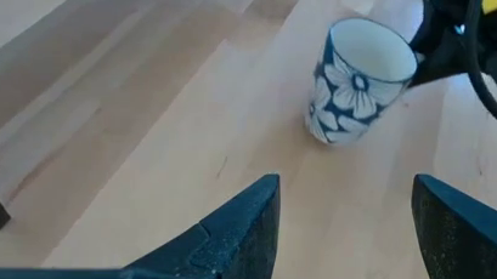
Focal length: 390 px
The patterned mug sits on which side of the fingers, left or right? Reply in plain English.
Answer: Right, that's it.
how far ahead along the gripper direction is the patterned mug
Reply in plain English.
Answer: Still 0.242 m.
